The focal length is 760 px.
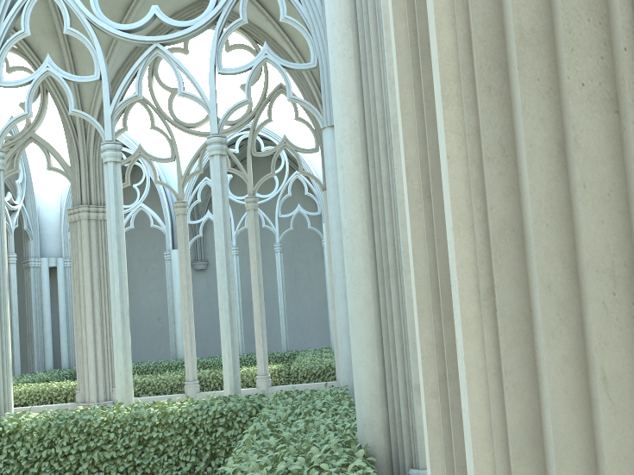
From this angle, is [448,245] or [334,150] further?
[334,150]

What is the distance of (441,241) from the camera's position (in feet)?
4.23

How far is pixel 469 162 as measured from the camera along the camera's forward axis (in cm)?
90

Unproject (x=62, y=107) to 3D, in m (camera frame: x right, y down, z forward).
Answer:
(-4.52, -2.31, 13.99)

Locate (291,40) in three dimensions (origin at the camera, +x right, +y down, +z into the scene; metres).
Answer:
(-0.45, -3.47, 13.68)

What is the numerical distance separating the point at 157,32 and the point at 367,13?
1052 cm

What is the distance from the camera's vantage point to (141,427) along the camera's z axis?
26.6 feet

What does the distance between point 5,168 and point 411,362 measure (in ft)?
38.9

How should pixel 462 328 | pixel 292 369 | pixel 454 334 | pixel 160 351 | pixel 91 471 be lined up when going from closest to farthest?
pixel 462 328, pixel 454 334, pixel 91 471, pixel 292 369, pixel 160 351

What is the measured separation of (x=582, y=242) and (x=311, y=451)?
12.7 ft

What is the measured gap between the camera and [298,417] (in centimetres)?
657

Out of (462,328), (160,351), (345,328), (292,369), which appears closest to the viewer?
(462,328)

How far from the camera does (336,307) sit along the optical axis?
9286 millimetres

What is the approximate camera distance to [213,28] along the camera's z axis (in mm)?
14542

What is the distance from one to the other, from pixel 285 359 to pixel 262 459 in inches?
652

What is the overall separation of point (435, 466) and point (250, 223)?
42.2 feet

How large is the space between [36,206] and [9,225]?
183 cm

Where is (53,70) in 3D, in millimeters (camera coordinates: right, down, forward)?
(-3194, -2033, 9592)

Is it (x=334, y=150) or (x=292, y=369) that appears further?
(x=292, y=369)

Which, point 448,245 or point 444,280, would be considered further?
point 444,280

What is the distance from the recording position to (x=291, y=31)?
13.6 meters

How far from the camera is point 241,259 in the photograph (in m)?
26.7

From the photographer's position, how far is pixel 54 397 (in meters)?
14.3
